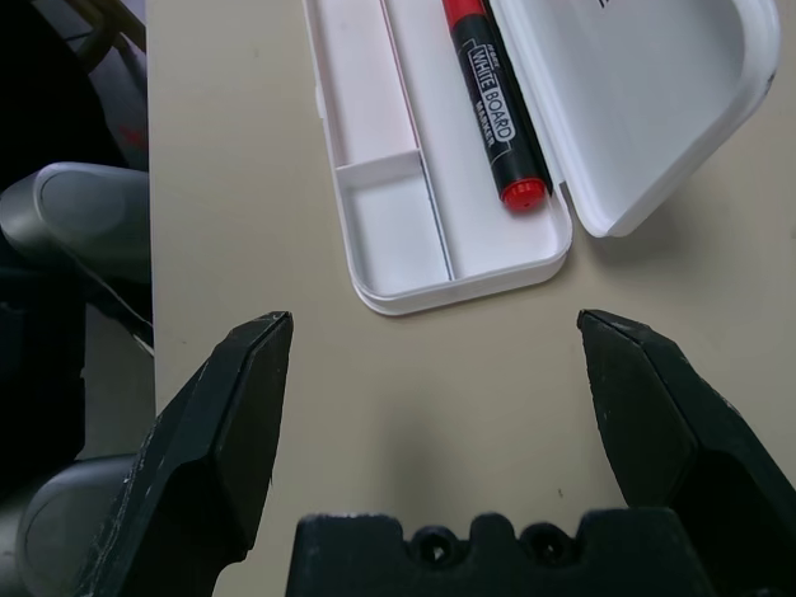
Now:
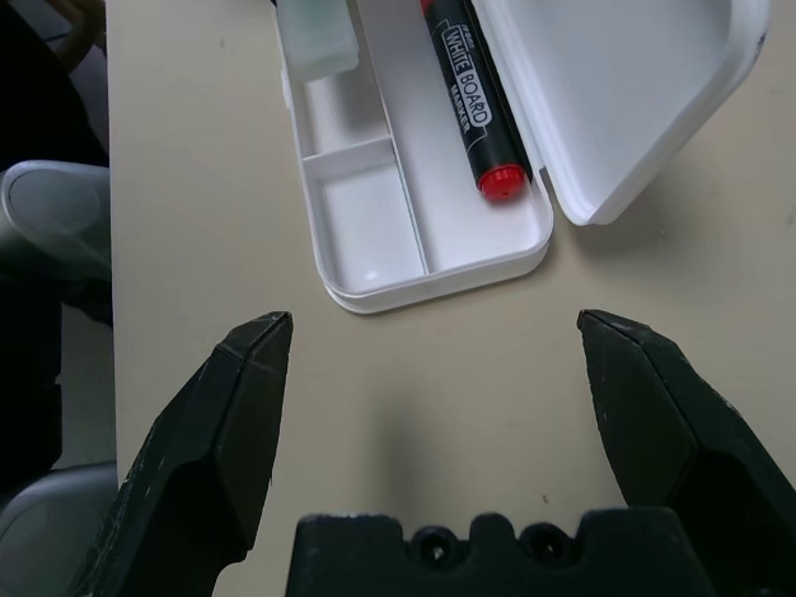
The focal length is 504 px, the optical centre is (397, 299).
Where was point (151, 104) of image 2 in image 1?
[189, 112]
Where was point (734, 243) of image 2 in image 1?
[743, 256]
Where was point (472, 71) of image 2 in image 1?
[497, 89]
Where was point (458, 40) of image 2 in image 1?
[484, 58]
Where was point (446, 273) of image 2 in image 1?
[471, 279]
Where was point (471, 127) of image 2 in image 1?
[495, 142]
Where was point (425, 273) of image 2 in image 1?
[450, 279]
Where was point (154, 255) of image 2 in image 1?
[191, 256]
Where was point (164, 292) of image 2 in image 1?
[201, 291]
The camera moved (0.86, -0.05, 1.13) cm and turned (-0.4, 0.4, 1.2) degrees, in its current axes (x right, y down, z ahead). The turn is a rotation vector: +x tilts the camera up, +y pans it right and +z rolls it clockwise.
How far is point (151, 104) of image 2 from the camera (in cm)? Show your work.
Same point in image 1: (189, 112)
Lens distortion: small
With the camera's turn undone = (189, 112) rotated by (0.4, -0.4, -1.2) degrees = (180, 112)
Parallax in x = 180 - 151 = 29 px
Pixels from centre = 180 - 397 = -217 px
Depth = (focal length * move right - pixels from centre * move ahead) / parallax = (504 * 0.86 - (-217) * 1.13) / 29 = (433.44 - (-245.21)) / 29 = 678.65 / 29 = 23.4 cm
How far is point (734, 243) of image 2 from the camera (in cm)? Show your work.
Same point in image 1: (743, 256)
Lens distortion: small
With the camera's turn undone = (743, 256) rotated by (0.4, -0.4, -1.2) degrees = (737, 245)
Parallax in x = 737 - 734 = 3 px, too small to triangulate
Depth: about 17.4 cm
